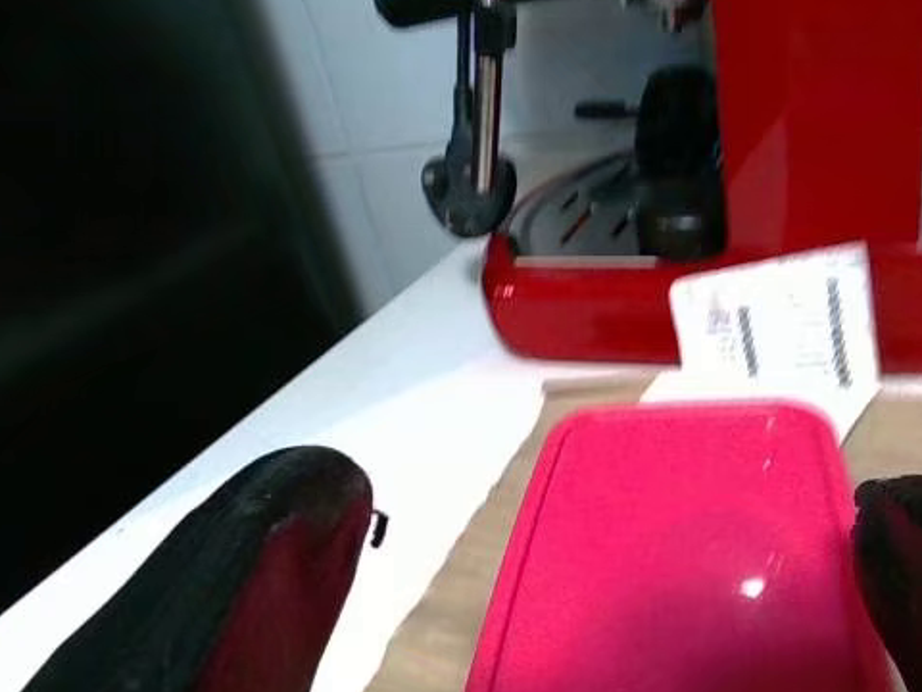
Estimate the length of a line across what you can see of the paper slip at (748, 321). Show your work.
Actual size ≈ 7.5 cm
Edge pixels: (672, 306), (877, 348)
Size in the image = √((877 - 672)² + (348 - 306)²) = 209 px
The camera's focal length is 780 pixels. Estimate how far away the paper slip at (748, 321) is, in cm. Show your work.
Distance from the camera = focal length × actual size / size in the image = 780 × 7.5 / 209 = 28.0 cm
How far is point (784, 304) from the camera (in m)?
0.28
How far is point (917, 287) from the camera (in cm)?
26.3
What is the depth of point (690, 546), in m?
0.13
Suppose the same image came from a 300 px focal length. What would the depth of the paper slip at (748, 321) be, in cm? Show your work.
Distance from the camera = focal length × actual size / size in the image = 300 × 7.5 / 209 = 10.8 cm
